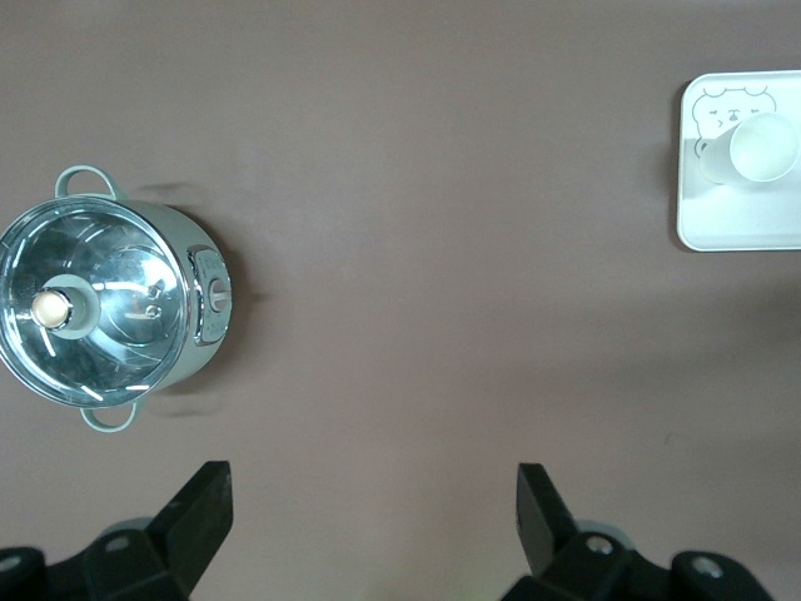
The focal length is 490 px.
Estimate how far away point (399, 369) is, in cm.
67.1
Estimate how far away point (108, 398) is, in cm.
56.0
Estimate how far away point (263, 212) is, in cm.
65.7
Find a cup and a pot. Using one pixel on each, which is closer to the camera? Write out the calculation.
Cup: at (757, 150), depth ≈ 53.9 cm
Pot: at (115, 287), depth ≈ 61.4 cm
Compare the depths: 53.9 < 61.4
Closer to the camera: cup
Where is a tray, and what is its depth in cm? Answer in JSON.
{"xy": [755, 215], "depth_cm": 62.0}
